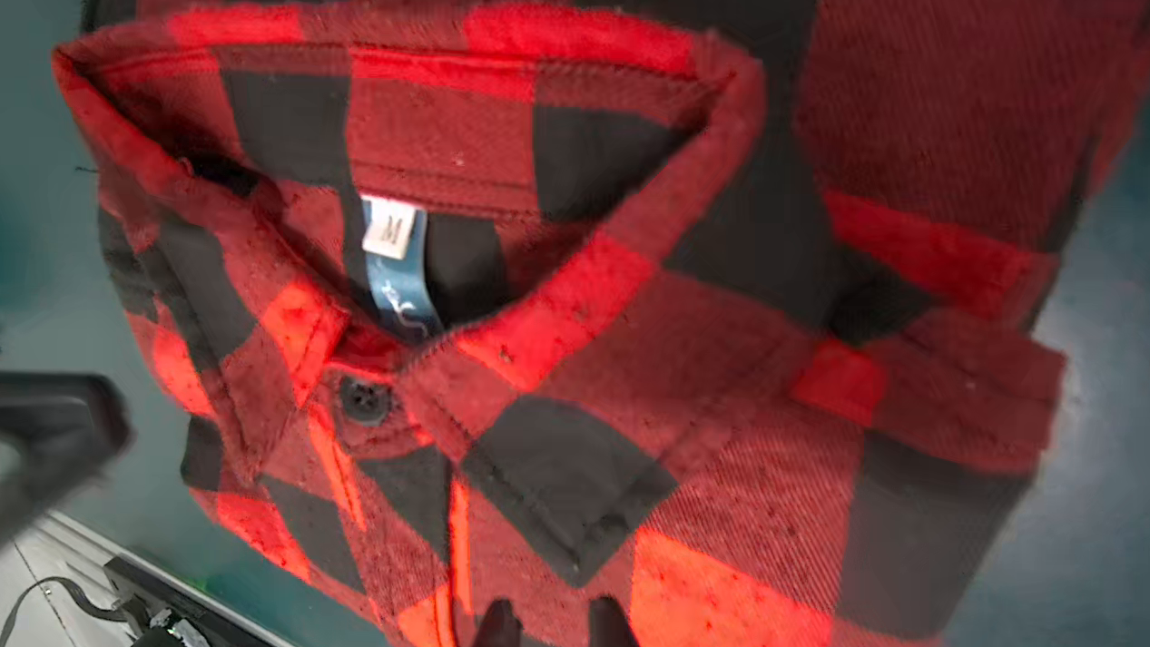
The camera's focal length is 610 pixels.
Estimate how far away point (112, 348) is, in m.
0.329
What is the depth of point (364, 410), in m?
0.147
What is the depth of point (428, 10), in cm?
10.9
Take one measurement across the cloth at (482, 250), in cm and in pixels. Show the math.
Actual size ≈ 21.0 cm
Edge pixels: (75, 117), (1049, 435)
Apparent size = √((1049 − 75)² + (435 − 117)²) = 1025 px
